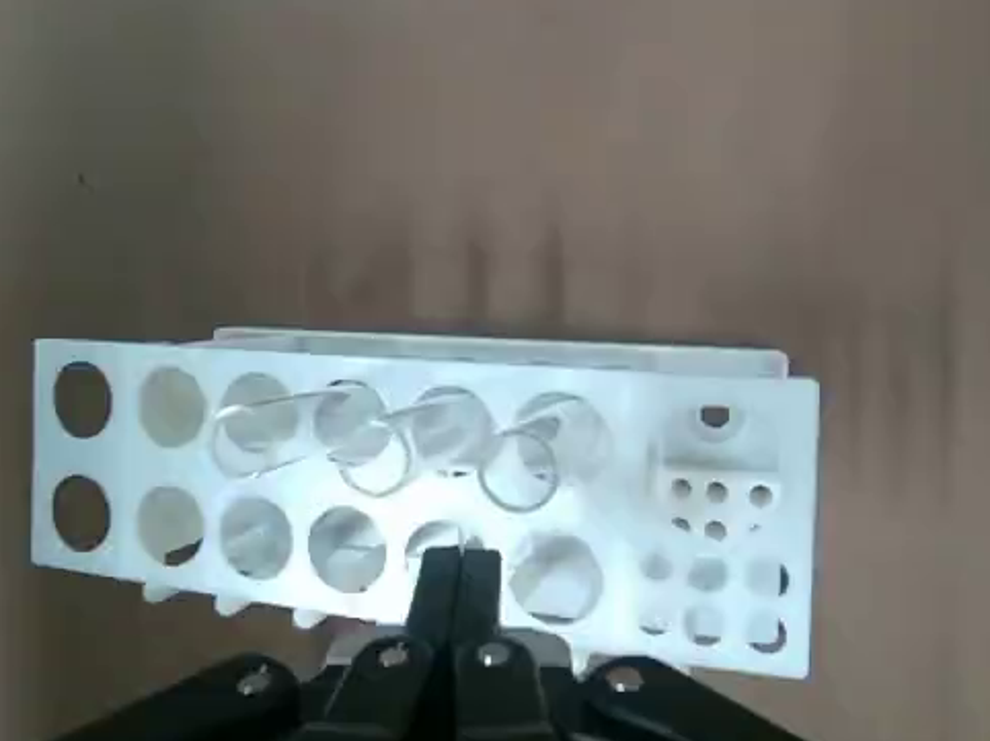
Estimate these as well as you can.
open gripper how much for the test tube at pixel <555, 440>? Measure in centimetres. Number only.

2

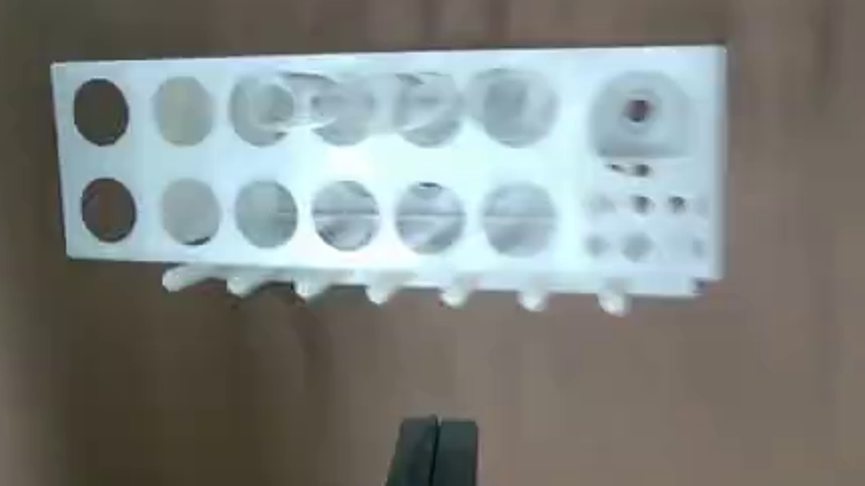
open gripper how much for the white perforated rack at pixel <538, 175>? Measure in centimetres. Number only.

8

